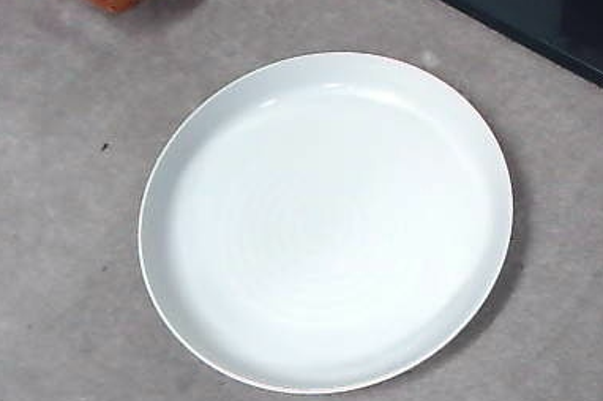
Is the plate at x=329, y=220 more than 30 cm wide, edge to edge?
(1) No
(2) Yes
1
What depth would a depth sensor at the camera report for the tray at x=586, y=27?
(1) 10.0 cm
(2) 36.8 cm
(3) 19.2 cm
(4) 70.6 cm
2
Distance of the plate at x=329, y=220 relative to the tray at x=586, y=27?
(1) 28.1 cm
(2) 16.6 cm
2
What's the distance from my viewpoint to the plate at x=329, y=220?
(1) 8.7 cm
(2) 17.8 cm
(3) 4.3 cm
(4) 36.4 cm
4
